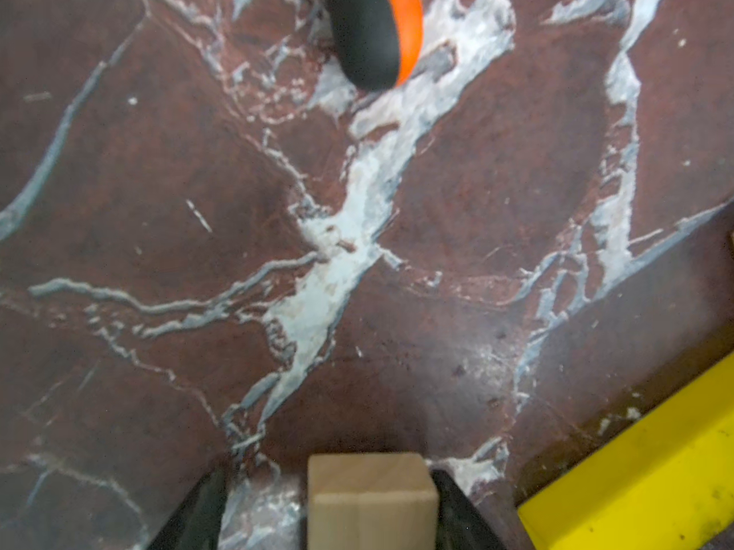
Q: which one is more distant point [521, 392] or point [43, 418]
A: point [521, 392]
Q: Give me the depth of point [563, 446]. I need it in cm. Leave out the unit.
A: 12.0
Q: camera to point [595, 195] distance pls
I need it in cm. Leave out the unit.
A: 11.0
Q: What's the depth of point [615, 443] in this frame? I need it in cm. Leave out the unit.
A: 12.1
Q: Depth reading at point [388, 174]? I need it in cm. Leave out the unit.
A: 9.4
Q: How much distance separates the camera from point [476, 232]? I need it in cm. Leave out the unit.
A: 10.3
